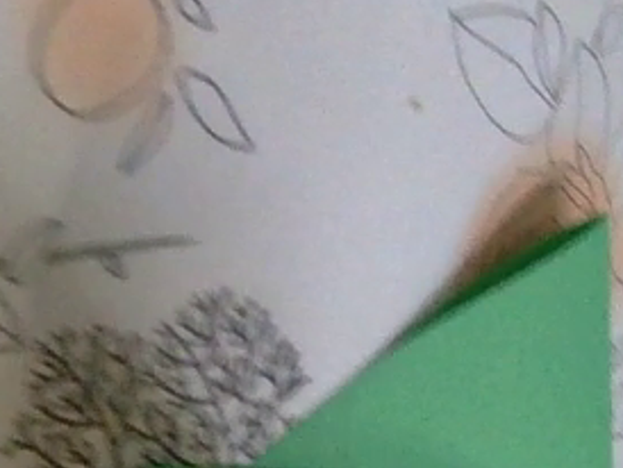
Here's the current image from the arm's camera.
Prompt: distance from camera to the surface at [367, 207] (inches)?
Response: About 3.8 in

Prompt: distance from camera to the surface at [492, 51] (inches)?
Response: About 4.3 in

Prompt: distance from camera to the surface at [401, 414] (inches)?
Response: About 4.2 in

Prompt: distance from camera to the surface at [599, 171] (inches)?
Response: About 5.2 in

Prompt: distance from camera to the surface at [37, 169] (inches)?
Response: About 2.7 in

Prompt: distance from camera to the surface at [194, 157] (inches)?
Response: About 3.1 in

